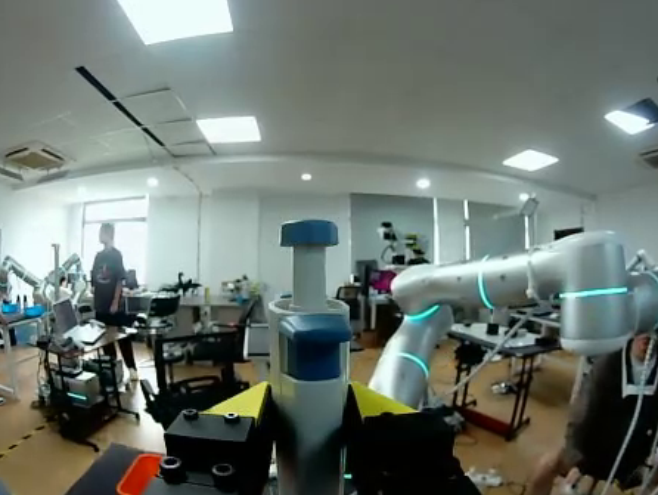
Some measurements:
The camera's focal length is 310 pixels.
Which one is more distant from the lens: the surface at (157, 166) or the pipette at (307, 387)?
the surface at (157, 166)
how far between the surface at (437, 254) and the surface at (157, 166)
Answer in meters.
approximately 4.89 m
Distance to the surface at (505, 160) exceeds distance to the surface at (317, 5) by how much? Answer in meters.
approximately 2.30 m
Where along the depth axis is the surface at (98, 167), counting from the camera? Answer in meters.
approximately 3.33 m
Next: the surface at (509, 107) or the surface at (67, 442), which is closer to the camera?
the surface at (67, 442)
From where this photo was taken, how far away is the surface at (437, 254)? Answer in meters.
approximately 5.66 m
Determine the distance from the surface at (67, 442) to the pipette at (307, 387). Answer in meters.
approximately 2.51 m
